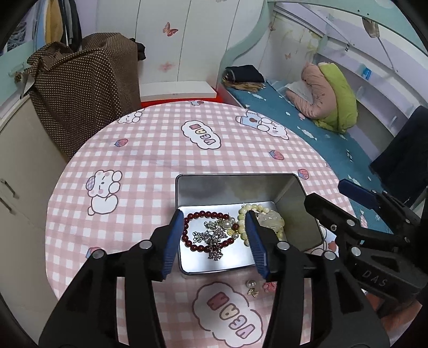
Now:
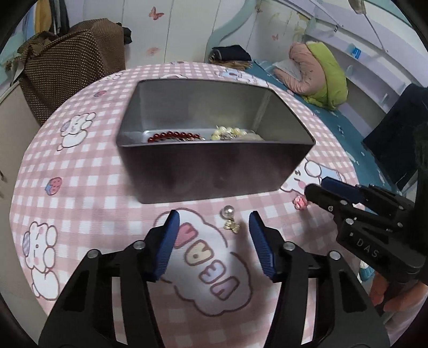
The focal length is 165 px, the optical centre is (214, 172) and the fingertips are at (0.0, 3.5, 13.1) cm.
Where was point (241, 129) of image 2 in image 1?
[264, 204]
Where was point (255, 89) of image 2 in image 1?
[281, 176]
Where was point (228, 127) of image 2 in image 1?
[253, 203]
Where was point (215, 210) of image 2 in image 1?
[242, 281]
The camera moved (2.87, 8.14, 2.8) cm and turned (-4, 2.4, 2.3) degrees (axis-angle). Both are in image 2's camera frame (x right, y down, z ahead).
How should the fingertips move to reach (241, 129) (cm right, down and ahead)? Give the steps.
Match in image 1: (264, 204)
Lens distortion: small
Without the rotation = (264, 204) rotated by (4, -2.4, -2.3) degrees = (257, 190)
Parallax in y = 190 - 129 = 61 px
Pixels from centre = 190 - 172 = 18 px
Depth = (focal length · move down - pixels from centre · move ahead) / parallax = (165 · 8.14 - 18 · 2.8) / 61 = (1343.1 - 50.4) / 61 = 1292.7 / 61 = 21.2 cm
Right of the camera ≈ 3.6 cm
Down from the camera ≈ -5.7 cm
From the fingertips = (right, down, depth) - fingertips = (3.6, -5.7, 21.2) - (0.0, 3.5, 13.1) = (3.6, -9.2, 8.1) cm
Would the fingertips close on that exact spot? no
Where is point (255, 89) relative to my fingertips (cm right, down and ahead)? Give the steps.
Match in image 1: (281, 176)
Lens distortion: too large to triangulate
Depth by eye ≈ 16.2 cm
Right of the camera ≈ 4.6 cm
Down from the camera ≈ -9.2 cm
From the fingertips = (right, down, depth) - fingertips = (4.6, -9.2, 16.2) - (0.0, 3.5, 13.1) = (4.6, -12.7, 3.1) cm
Would the fingertips close on that exact spot? no
